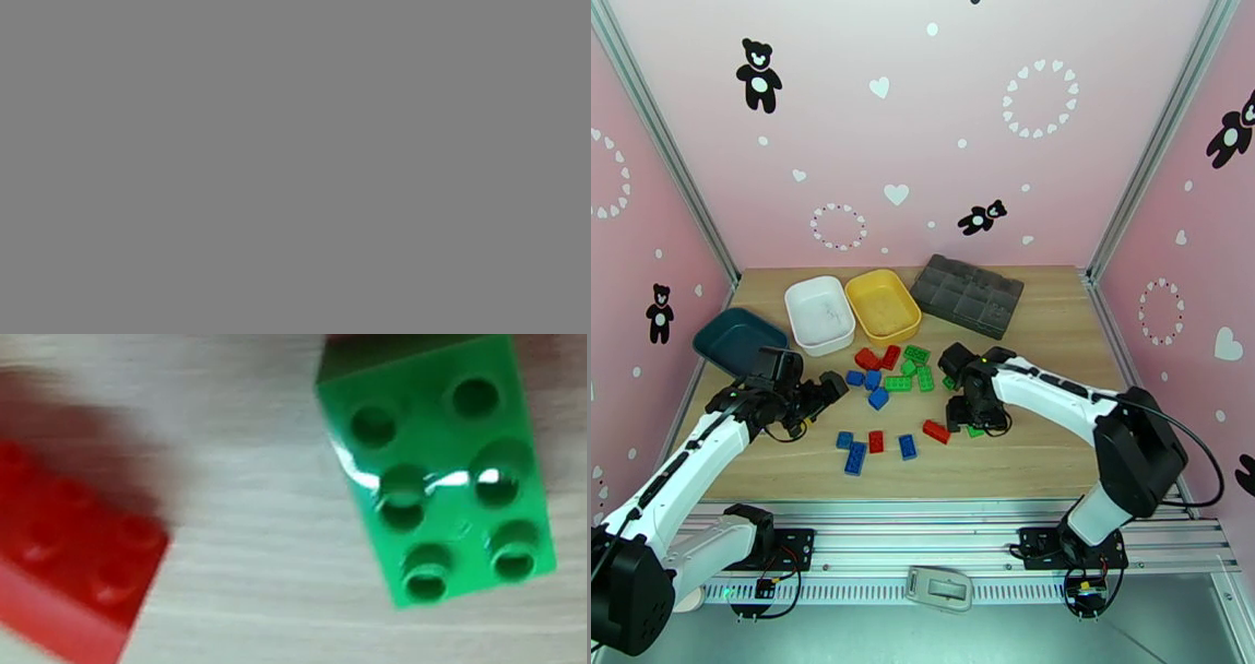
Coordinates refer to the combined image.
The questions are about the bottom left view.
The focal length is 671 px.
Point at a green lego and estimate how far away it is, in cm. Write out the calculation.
Location: (437, 468)
Edges: (347, 481), (532, 434)
Apparent size = sqrt((532 - 347)^2 + (481 - 434)^2) = 191 px
Actual size ≈ 3.0 cm
Depth = focal length * actual size / apparent size = 671 * 3.0 / 191 = 10.5 cm
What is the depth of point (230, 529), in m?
0.137
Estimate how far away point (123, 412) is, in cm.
12.6
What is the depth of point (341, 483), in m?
0.132
